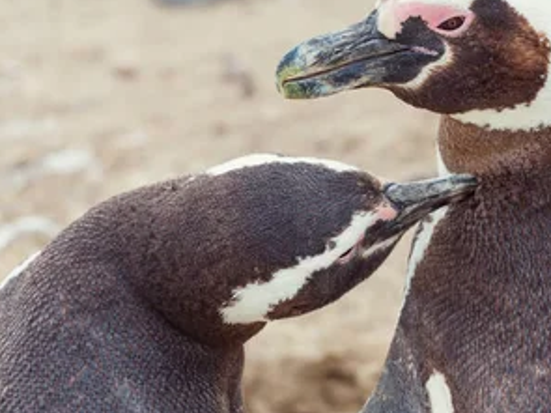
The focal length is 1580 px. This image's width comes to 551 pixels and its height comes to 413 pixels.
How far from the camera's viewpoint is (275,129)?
15.2 feet

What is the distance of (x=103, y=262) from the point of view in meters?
2.50

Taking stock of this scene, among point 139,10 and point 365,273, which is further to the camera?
point 139,10

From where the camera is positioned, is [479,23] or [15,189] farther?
[15,189]

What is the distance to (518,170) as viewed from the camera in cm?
236

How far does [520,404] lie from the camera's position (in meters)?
2.33

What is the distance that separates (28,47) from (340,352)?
2.17 meters

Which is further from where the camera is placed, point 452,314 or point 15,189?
point 15,189

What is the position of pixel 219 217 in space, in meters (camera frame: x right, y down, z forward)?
(-0.09, 0.02, 2.42)

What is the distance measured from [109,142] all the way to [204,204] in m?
2.24

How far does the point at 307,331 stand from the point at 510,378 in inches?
56.3

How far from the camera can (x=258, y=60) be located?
516 centimetres

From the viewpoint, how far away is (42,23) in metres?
5.63

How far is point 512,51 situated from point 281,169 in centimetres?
41

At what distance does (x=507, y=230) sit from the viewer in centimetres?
238

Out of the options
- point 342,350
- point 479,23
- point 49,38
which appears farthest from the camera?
point 49,38

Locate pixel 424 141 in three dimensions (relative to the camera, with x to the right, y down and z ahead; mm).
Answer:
(422, -185, 4458)

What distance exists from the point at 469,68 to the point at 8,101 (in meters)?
2.92

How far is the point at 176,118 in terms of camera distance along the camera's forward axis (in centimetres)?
477

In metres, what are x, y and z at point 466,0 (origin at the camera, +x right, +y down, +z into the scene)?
(0.27, -0.29, 2.26)

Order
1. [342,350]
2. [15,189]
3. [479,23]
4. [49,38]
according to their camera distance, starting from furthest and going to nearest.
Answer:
[49,38] > [15,189] > [342,350] > [479,23]

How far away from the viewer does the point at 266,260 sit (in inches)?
94.1

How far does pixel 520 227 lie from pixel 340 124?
2266mm
